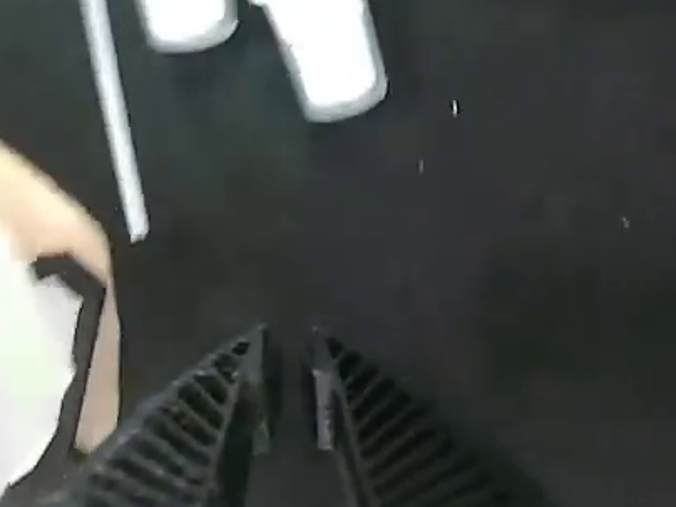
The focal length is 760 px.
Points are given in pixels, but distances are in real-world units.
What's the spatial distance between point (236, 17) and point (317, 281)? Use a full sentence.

A string stretched from point (236, 17) to point (317, 281) would measure 2.6 inches.

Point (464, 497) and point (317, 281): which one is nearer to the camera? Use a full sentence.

Weighing point (464, 497) against point (317, 281) for camera distance, the nearer is point (464, 497).

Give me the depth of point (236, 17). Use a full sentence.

From where the picture was taken, point (236, 17) is about 6.3 inches away.

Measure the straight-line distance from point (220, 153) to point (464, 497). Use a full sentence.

In the real scene, point (220, 153) and point (464, 497) are separated by 4.2 inches, point to point.

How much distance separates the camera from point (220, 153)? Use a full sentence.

The estimated depth of point (220, 153) from the camera is 6.9 inches.

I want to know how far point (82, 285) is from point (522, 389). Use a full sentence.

Point (82, 285) and point (522, 389) sit about 4.6 inches from each other.

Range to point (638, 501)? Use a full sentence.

Seen from the camera, point (638, 501) lies at a depth of 8.2 inches.

